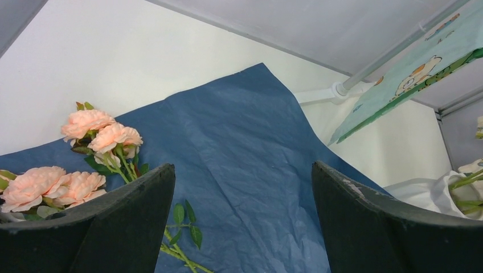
- How far should I advance the hand so its fingertips are level with the blue paper at pixel (228, 129)?
- 0.262 m.
- How far must I push the gripper forward so the fingertips line up with the pale bloom at pixel (39, 183)?
- 0.068 m.
- Based on this wrist cam shot, is the blue paper at pixel (228, 129) left of where the TCP is now?
- Yes.
- The pale bloom at pixel (39, 183) right of the gripper?
- No.
